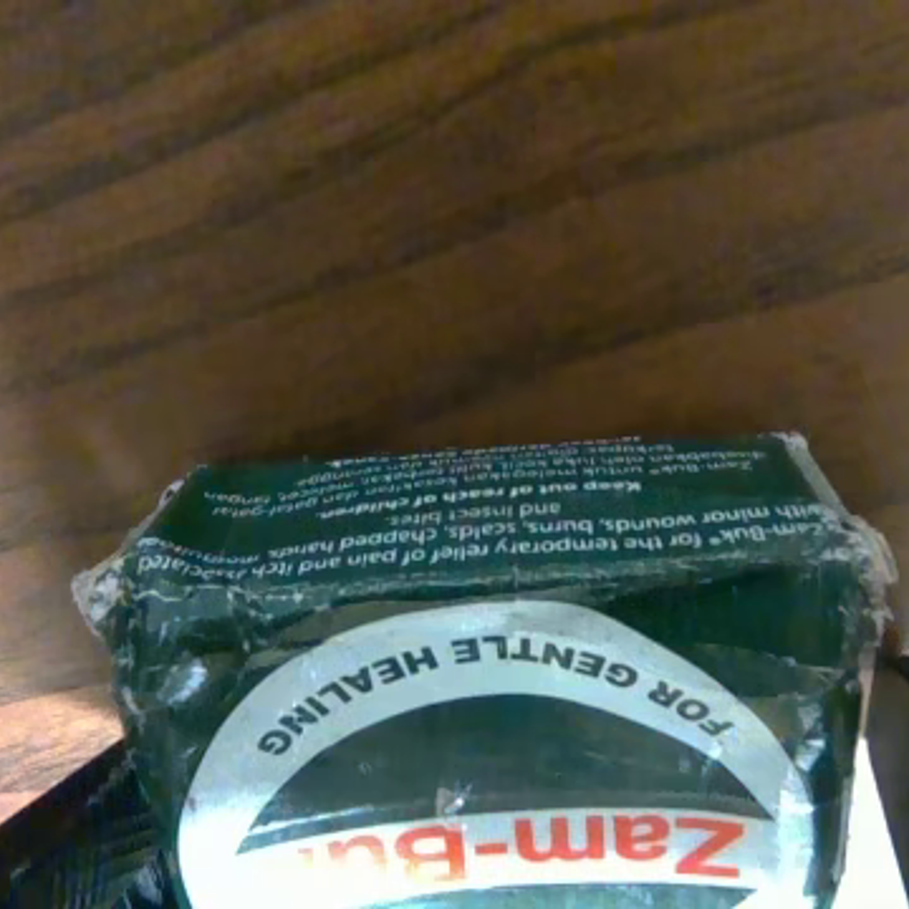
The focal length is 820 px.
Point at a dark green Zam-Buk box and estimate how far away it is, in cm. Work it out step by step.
Position in the image: (488, 660)
Edge pixels: (115, 673), (860, 670)
Apparent size = √((860 − 115)² + (673 − 670)²) = 745 px
Physical size ≈ 6.2 cm
Distance = focal length × physical size ÷ apparent size = 820 × 6.2 ÷ 745 = 6.8 cm
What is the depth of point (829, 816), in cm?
7.0
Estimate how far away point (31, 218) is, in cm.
7.6
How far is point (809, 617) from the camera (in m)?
0.065
